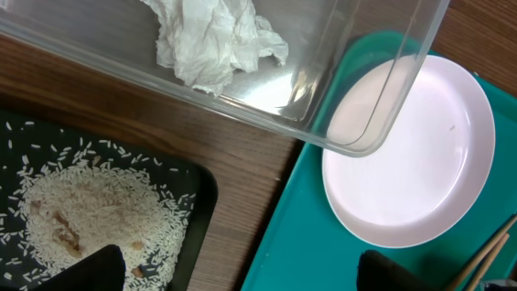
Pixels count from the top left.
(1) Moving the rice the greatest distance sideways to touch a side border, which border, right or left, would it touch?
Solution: Right.
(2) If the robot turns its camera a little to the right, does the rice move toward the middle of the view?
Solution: No.
